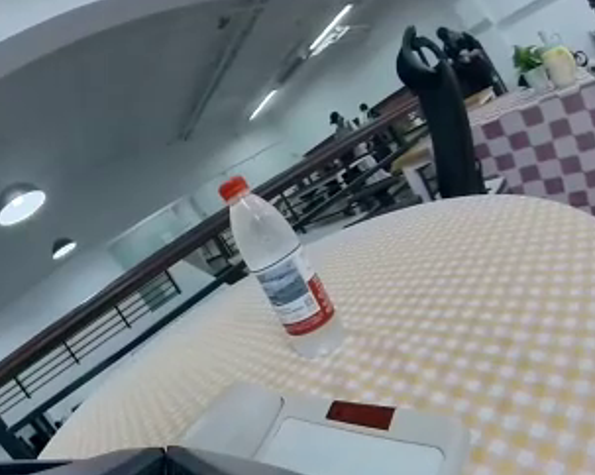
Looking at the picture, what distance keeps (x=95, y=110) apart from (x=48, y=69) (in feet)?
3.971

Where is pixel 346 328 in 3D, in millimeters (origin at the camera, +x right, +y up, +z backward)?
(65, -109, -376)

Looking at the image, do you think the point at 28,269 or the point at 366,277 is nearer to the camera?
the point at 366,277

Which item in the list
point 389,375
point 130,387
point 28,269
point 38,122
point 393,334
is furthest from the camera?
point 28,269

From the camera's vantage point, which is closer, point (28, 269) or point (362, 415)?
point (362, 415)

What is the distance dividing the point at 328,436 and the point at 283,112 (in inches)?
306.84

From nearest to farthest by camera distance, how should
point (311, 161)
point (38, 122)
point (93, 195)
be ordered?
point (311, 161) → point (38, 122) → point (93, 195)

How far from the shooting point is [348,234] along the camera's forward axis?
2.573 ft

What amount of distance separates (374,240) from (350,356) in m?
0.358

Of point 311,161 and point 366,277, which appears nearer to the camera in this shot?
point 366,277

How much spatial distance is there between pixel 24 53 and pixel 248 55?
4857 millimetres

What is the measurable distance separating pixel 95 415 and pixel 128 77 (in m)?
4.506

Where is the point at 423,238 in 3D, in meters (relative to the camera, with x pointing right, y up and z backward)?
(0.210, 0.003, -0.528)

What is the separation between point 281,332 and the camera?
44.2 centimetres

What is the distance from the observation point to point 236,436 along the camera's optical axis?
0.151 meters

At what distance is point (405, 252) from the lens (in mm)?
513

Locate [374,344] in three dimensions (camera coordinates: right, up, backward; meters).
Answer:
(0.086, -0.109, -0.320)

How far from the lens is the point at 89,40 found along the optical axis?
8.276 ft

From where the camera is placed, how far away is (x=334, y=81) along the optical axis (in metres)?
6.447

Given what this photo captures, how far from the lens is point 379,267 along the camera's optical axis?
503mm

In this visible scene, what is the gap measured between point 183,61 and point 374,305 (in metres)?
5.045

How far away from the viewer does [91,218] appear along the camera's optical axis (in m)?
4.663

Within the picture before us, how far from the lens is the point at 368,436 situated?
0.133 metres
